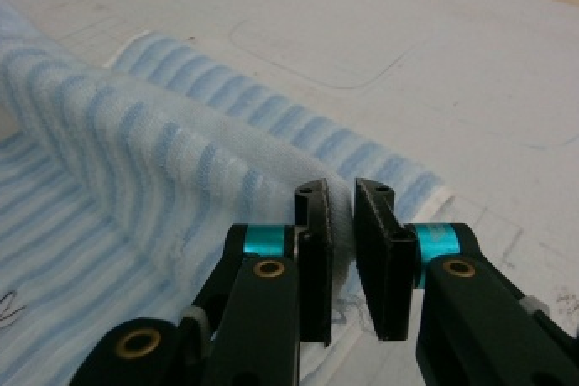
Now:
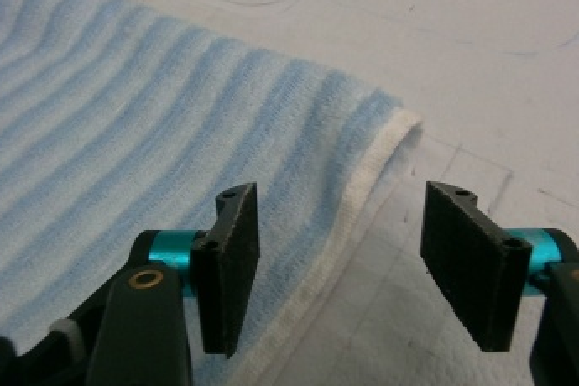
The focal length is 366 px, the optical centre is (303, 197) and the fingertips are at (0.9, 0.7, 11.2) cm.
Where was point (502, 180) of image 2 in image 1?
[515, 234]
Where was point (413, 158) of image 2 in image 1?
[453, 213]
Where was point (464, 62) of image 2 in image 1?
[492, 149]
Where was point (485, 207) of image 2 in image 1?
[501, 250]
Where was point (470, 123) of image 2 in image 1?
[495, 192]
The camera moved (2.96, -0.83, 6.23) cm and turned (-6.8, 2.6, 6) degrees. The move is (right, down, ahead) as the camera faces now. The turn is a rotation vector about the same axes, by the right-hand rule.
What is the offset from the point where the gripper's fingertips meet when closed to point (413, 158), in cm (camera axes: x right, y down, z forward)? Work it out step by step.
Same point in image 1: (453, 213)
Lens distortion: small
With the camera's turn undone = (453, 213) rotated by (6.8, -2.6, -6) degrees = (433, 155)
Shift in x = 433 - 413 = 20 px
Pixels from centre = 433 - 303 = 130 px
Depth = (focal length * move right - pixels from centre * move ahead) / shift = (366 * 2.96 - 130 * 6.23) / 20 = (1083.36 - 809.9) / 20 = 273.46 / 20 = 13.7 cm
Right of the camera = (x - centre x) * depth / focal length = (413 - 303) * 13.7 / 366 = 4.1 cm
Down from the camera = (y - centre y) * depth / focal length = (158 - 197) * 13.7 / 366 = -1.5 cm
Offset = (right, down, depth) - fingertips = (4.1, -1.5, 13.7) - (0.9, 0.7, 11.2) = (3.2, -2.2, 2.5) cm
Would the fingertips close on that exact spot? no
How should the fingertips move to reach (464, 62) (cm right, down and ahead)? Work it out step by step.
Same point in image 1: (492, 149)
Lens distortion: small
With the camera's turn undone = (492, 149) rotated by (6.8, -2.6, -6) degrees = (468, 87)
Shift in y = 87 - 62 = 25 px
Pixels from centre = 87 - 197 = -110 px
Depth = (focal length * move down - pixels from centre * move ahead) / shift = (366 * (-0.83) - (-110) * 6.23) / 25 = (-303.78 - (-685.3)) / 25 = 381.52 / 25 = 15.3 cm
Right of the camera = (x - centre x) * depth / focal length = (464 - 303) * 15.3 / 366 = 6.7 cm
Down from the camera = (y - centre y) * depth / focal length = (62 - 197) * 15.3 / 366 = -5.6 cm
Offset = (right, down, depth) - fingertips = (6.7, -5.6, 15.3) - (0.9, 0.7, 11.2) = (5.8, -6.3, 4.1) cm
Would the fingertips close on that exact spot? no
